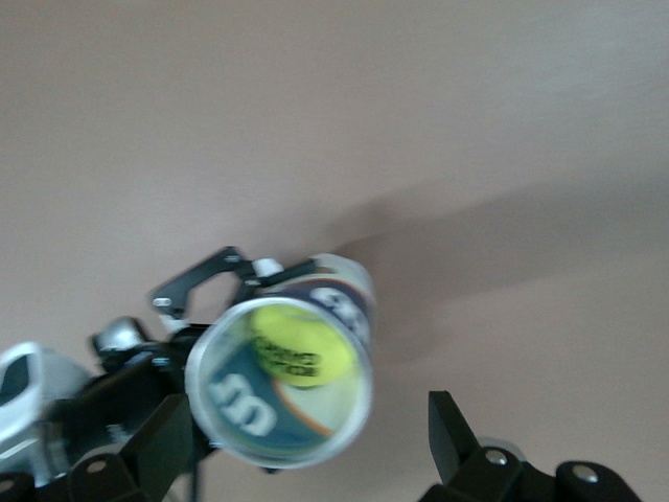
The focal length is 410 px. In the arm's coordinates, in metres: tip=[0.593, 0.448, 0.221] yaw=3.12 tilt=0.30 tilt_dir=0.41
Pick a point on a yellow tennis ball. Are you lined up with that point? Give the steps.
Yellow tennis ball: at (299, 345)
Spot straight below the gripper: (337, 351)
Error right in the image ≈ -0.021 m
Error up in the image ≈ 0.001 m
Image right, in the arm's axes = (cos(yaw), sin(yaw)) = (cos(3.12), sin(3.12)) = (-1.000, 0.022)
Image up, in the arm's axes = (-sin(yaw), cos(yaw)) = (-0.022, -1.000)
Move = error right * image right + error up * image up = -0.021 * (-1.000, 0.022) + 0.001 * (-0.022, -1.000) = (0.021, -0.001) m
Goal = tip + move = (0.593, 0.448) + (0.021, -0.001) = (0.614, 0.447) m
Distance to move = sqrt(0.021^2 + (-0.001)^2) = 0.021 m
Lined up (within 0.02 m)? 0.021 >= 0.02, so no
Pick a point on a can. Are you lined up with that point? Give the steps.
Can: at (235, 403)
Spot straight below the gripper: (337, 351)
Error right in the image ≈ -0.048 m
Error up in the image ≈ -0.023 m
Image right, in the arm's axes = (cos(yaw), sin(yaw)) = (cos(3.12), sin(3.12)) = (-1.000, 0.022)
Image up, in the arm's axes = (-sin(yaw), cos(yaw)) = (-0.022, -1.000)
Move = error right * image right + error up * image up = -0.048 * (-1.000, 0.022) + (-0.023) * (-0.022, -1.000) = (0.049, 0.022) m
Goal = tip + move = (0.593, 0.448) + (0.049, 0.022) = (0.642, 0.470) m
Distance to move = sqrt(0.049^2 + 0.022^2) = 0.054 m
Lined up (within 0.02 m)? 0.054 >= 0.02, so no
